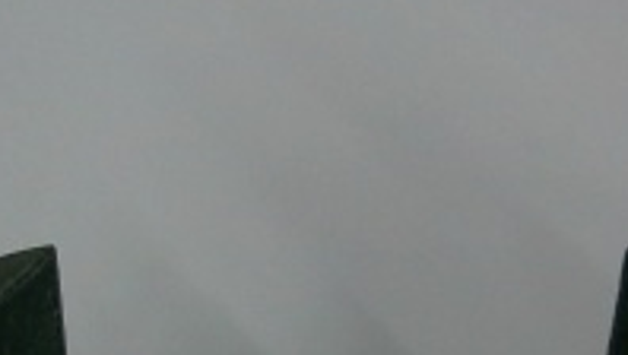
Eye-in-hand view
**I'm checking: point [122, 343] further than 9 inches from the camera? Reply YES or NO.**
NO

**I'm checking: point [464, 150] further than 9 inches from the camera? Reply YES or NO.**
NO

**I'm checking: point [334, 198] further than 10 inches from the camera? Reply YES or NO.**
NO

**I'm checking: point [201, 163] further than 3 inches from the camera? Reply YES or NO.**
YES

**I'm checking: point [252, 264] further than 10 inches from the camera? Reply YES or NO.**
NO

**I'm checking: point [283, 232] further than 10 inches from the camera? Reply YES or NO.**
NO

